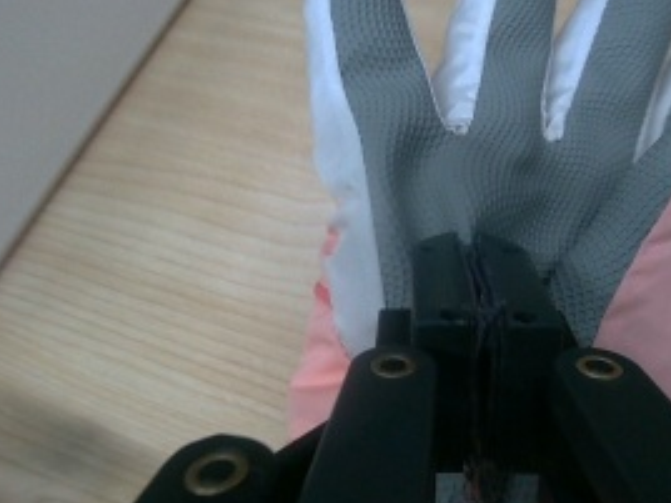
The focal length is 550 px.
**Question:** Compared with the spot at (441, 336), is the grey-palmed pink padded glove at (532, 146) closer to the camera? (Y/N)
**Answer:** N

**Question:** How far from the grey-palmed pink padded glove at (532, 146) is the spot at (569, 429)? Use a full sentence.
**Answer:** Going straight from the spot at (569, 429) to the grey-palmed pink padded glove at (532, 146) covers 8.0 centimetres.

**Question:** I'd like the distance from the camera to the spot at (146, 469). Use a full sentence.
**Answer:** By my estimate, the spot at (146, 469) is 18.1 centimetres from the camera.

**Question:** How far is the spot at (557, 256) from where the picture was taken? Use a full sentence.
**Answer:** The camera sees the spot at (557, 256) at a depth of 12.5 centimetres.

